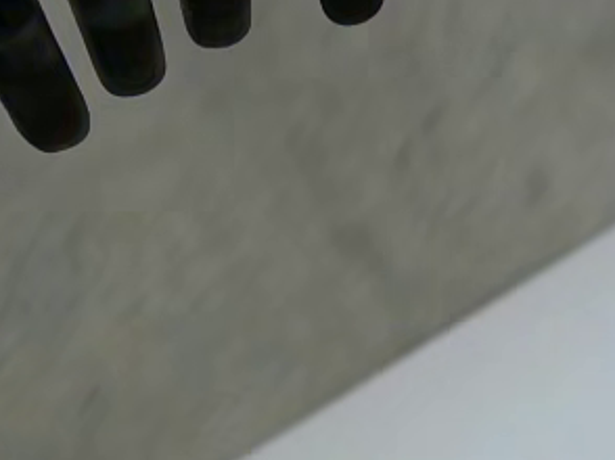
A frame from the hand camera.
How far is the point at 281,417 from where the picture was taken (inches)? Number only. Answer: 25.6
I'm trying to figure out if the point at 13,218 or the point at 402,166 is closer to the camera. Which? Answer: point at 13,218
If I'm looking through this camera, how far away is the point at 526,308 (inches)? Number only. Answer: 26.0
